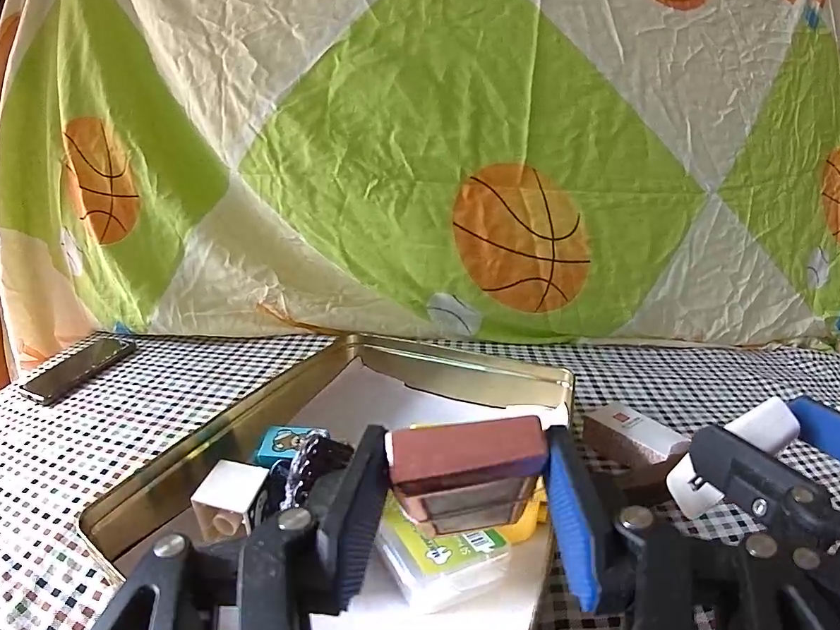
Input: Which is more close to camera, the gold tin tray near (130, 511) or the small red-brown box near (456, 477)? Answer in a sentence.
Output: That would be the small red-brown box.
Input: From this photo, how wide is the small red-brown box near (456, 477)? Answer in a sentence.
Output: I'd say 1.5 in.
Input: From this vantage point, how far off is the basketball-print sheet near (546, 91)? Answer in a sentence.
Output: I'd estimate 15.5 in.
